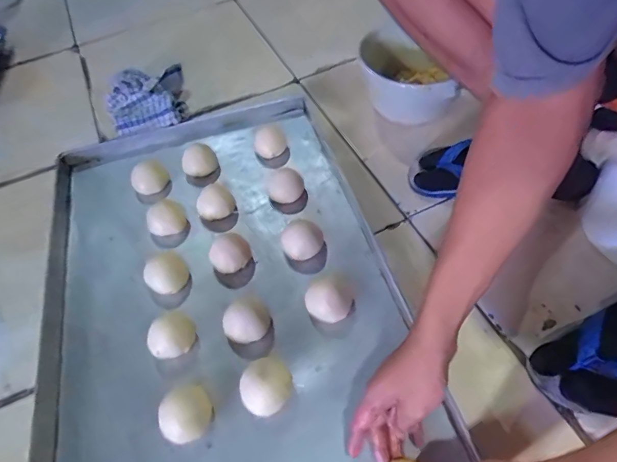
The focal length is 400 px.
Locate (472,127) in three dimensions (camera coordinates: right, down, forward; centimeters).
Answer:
(28.5, -18.1, 69.2)

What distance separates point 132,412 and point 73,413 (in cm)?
7.9

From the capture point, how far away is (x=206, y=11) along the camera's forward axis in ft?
3.626

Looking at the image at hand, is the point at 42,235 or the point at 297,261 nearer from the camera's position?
the point at 297,261

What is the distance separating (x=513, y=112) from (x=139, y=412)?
510 mm

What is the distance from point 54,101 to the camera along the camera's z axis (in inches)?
41.21

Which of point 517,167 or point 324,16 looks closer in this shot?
point 517,167

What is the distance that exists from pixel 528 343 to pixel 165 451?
444mm

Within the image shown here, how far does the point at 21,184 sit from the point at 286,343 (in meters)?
0.574

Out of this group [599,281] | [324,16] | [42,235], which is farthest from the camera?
[324,16]

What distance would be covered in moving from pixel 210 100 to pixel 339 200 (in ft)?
2.975

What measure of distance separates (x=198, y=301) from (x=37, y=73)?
0.823m

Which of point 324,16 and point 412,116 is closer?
point 412,116

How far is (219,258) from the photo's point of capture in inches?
22.44

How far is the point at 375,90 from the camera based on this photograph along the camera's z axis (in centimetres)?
66.9

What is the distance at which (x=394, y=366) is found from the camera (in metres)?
0.378

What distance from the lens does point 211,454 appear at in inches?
17.60

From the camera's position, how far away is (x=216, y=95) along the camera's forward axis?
4.485ft

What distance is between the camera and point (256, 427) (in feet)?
1.498

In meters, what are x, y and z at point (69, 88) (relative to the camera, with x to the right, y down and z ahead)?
(-0.623, -0.373, 1.046)

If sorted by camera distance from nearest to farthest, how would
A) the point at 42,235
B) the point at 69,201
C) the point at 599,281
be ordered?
1. the point at 599,281
2. the point at 69,201
3. the point at 42,235

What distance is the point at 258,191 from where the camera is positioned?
0.661 metres

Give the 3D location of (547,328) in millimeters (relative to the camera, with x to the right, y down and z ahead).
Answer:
(296, 121, 495)
